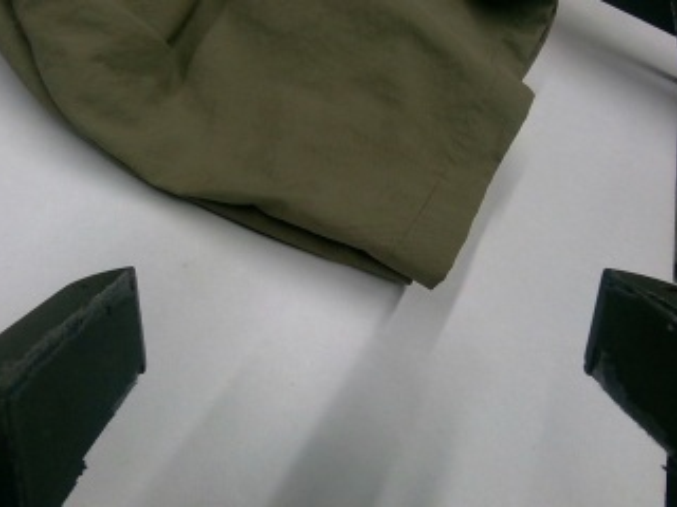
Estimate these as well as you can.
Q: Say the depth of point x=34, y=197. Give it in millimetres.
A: 151 mm
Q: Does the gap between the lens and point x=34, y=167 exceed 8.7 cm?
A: yes
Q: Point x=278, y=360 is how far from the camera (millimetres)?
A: 142 mm
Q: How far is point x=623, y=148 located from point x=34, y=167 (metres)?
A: 0.31 m
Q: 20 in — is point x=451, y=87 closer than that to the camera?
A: yes
